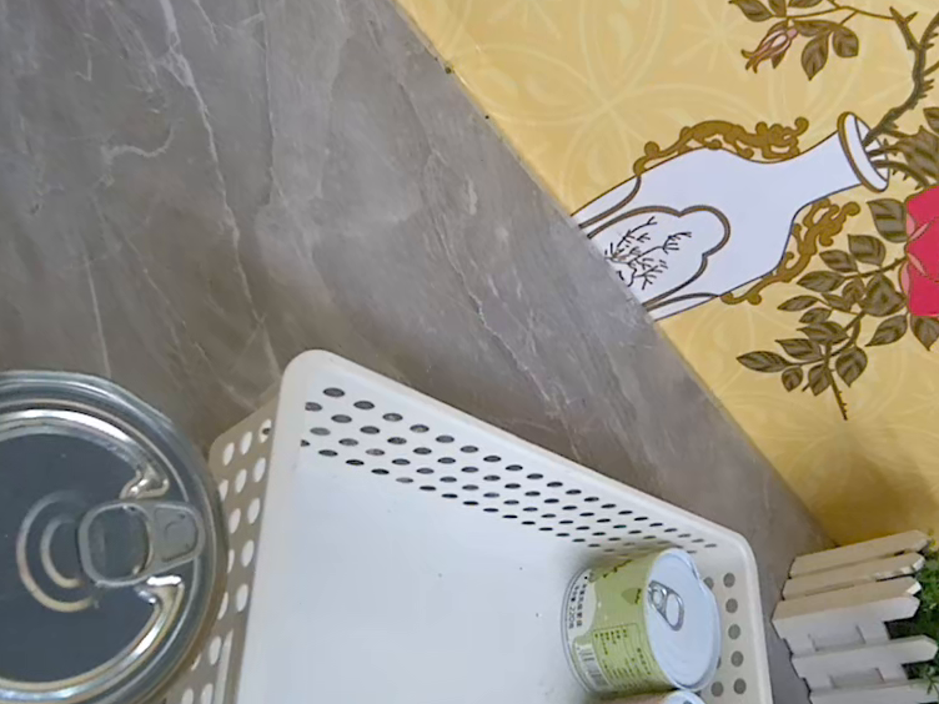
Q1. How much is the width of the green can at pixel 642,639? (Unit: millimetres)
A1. 91 millimetres

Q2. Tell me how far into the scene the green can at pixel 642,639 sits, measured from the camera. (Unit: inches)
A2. 18.2 inches

